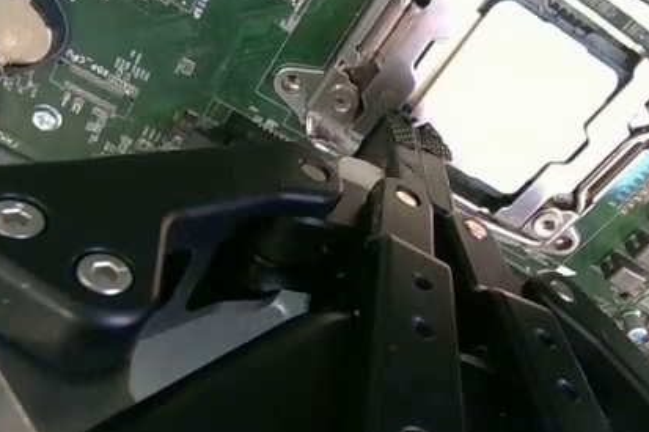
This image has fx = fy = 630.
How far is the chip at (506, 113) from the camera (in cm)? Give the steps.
Real size ~ 4.3 cm
Edge pixels: (463, 170), (567, 35)
Size in the image = sqrt((567 - 463)**2 + (170 - 35)**2) = 170 px
Distance = focal length * real size / size in the image = 630 * 4.3 / 170 = 15.9 cm
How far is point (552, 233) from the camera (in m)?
0.178
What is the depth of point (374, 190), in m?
0.120
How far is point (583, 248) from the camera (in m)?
0.189
